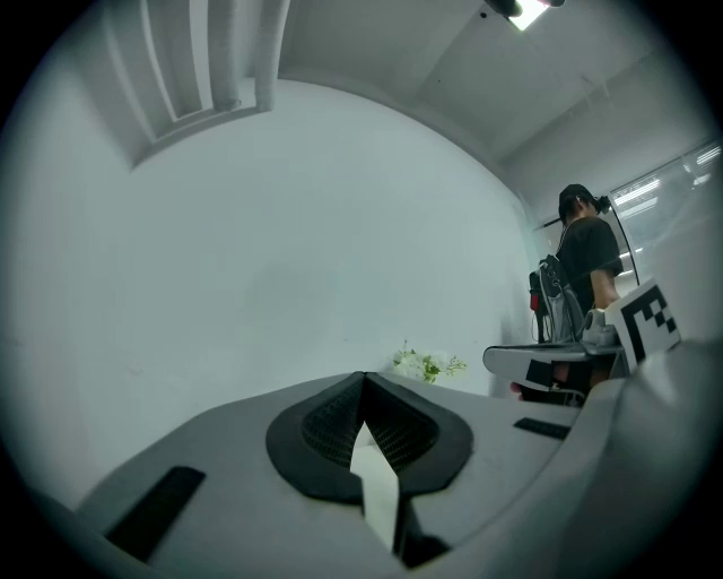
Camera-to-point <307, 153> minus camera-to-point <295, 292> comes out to 9.2cm.
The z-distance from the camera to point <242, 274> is 38.7cm.
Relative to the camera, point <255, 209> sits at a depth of 42.5cm.
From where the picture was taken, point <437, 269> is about 61.3cm away.
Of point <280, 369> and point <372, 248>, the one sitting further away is point <372, 248>.
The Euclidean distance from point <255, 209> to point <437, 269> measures 64.5cm.
